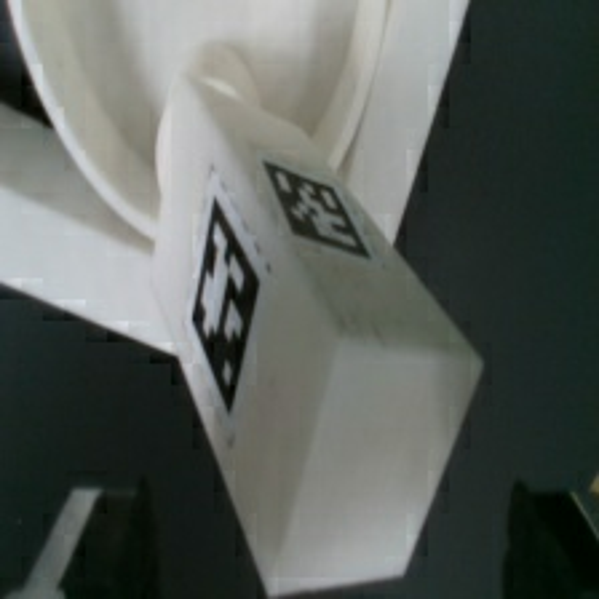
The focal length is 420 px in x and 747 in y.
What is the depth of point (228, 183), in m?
0.091
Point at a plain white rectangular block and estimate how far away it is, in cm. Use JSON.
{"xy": [332, 391], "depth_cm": 7.0}
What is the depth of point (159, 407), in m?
0.194
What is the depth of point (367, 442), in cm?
7.8
